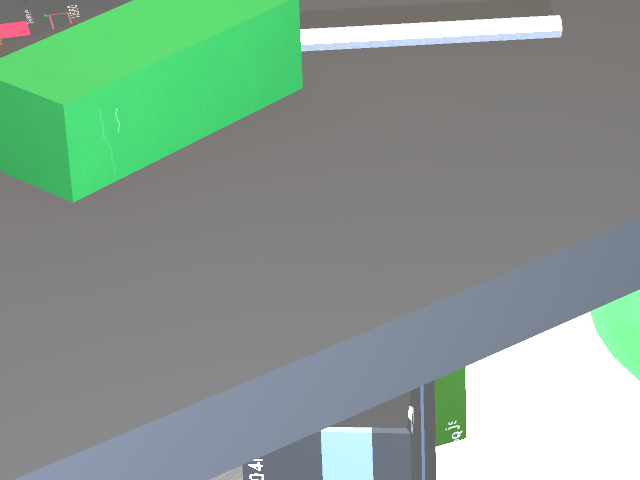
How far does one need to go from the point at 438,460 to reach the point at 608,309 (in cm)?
9.4

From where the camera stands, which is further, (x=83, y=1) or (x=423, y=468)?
(x=83, y=1)

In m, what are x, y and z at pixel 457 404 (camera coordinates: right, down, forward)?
(0.048, 0.057, 0.823)

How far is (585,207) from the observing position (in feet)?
1.51

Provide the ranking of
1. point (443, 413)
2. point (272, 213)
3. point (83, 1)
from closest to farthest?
point (272, 213)
point (443, 413)
point (83, 1)

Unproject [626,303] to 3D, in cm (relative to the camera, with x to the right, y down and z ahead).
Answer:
(11.3, 2.3, 87.7)

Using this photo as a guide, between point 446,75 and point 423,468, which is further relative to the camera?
point 423,468

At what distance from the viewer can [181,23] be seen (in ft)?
1.61

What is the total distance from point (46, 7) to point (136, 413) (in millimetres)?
607

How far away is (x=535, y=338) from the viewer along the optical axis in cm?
89.0

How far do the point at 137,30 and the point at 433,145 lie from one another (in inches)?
2.58

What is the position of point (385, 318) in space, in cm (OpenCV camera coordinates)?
(1.2, 1.4, 42.5)

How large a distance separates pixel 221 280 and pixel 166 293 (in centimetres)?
1.1

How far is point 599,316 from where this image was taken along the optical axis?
0.86 metres

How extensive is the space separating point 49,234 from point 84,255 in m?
0.01

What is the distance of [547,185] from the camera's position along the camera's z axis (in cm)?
46.8

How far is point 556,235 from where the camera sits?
45.0 cm

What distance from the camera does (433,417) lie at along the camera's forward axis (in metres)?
0.60

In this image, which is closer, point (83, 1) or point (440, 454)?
point (440, 454)

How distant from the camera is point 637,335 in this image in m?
0.86

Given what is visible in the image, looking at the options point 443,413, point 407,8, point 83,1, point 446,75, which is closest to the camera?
point 446,75

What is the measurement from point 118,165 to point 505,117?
82 millimetres

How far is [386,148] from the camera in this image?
1.591ft
